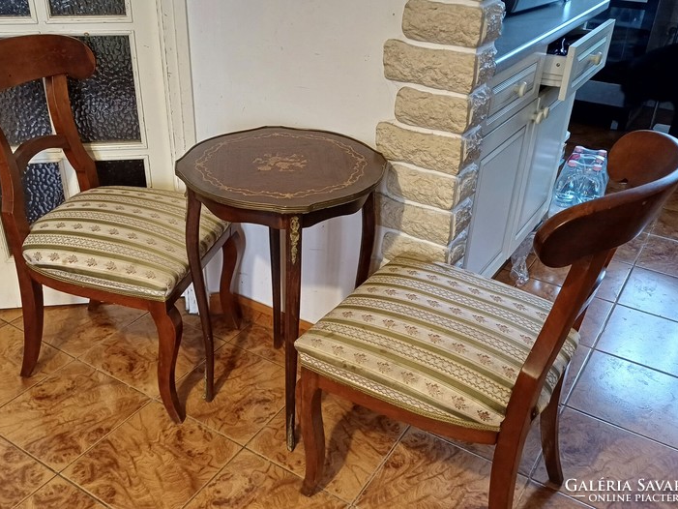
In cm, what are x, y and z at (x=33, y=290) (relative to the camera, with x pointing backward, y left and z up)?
(-174, 83, -10)

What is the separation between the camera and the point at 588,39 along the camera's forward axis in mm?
1960

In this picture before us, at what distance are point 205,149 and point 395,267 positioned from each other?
543 millimetres

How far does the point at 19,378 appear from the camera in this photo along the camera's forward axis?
186 cm

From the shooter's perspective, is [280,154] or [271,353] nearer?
[280,154]

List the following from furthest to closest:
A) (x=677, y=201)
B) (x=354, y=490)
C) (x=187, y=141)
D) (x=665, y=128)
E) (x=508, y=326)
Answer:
(x=665, y=128) → (x=677, y=201) → (x=187, y=141) → (x=354, y=490) → (x=508, y=326)

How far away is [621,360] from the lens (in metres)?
2.03

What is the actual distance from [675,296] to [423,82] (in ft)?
4.84

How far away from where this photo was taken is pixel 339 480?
1.57 m

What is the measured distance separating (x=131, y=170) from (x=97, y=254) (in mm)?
499

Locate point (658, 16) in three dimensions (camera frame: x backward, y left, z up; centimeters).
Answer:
(-355, -174, 130)

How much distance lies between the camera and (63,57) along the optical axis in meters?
1.71

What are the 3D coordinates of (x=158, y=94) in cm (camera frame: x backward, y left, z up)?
(-186, 53, 47)

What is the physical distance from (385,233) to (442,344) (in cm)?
51

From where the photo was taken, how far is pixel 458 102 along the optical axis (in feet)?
4.69

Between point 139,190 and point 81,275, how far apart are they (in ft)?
1.23

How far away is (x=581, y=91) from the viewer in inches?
152

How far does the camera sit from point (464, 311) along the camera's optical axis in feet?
4.44

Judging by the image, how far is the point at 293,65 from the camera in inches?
65.2

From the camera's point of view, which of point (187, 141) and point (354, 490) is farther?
point (187, 141)

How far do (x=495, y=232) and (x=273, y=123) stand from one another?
83 cm

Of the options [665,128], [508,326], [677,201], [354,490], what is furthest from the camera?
[665,128]
